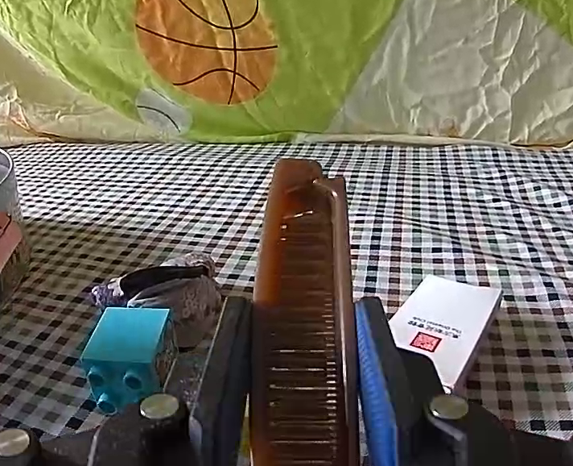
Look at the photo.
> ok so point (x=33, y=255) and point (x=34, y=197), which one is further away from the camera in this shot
Point (x=34, y=197) is the farther one.
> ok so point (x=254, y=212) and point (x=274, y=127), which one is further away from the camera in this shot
Point (x=274, y=127) is the farther one.
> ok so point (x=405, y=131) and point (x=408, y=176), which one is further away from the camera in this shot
Point (x=405, y=131) is the farther one.
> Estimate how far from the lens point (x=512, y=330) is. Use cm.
Estimated at 23.2 centimeters.
